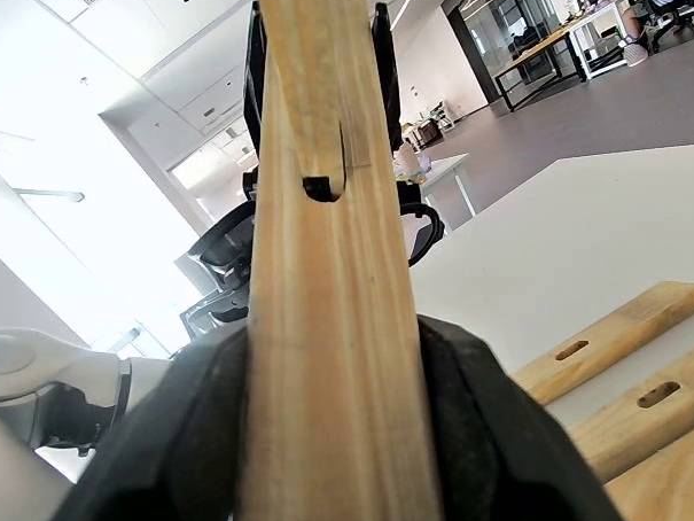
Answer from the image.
Please tell me the depth of the spot at pixel (430, 434) as seen from the camera. Use centimeters. Round it.
7
Point to a leg.
(329, 327)
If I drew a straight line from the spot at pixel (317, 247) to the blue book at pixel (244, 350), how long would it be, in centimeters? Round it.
Blue book not visible.
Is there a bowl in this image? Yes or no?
No.
The spot at pixel (605, 473) — depth, in centimeters? Round it.
20
